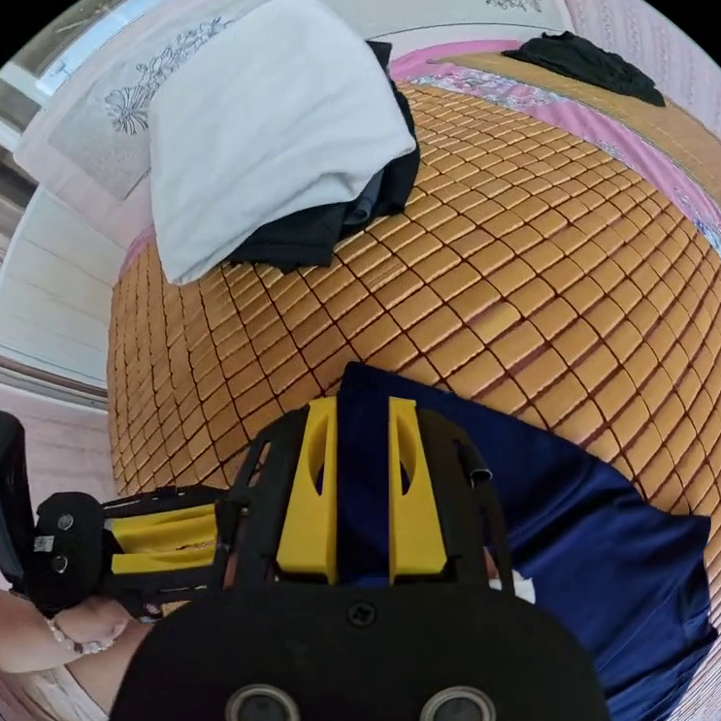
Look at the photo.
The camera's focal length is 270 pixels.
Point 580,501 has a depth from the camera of 114 millimetres.
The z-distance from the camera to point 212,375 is 240 millimetres.
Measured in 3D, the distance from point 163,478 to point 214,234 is 240 millimetres.
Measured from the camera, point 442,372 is 172 millimetres away.
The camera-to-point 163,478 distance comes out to 220 millimetres.
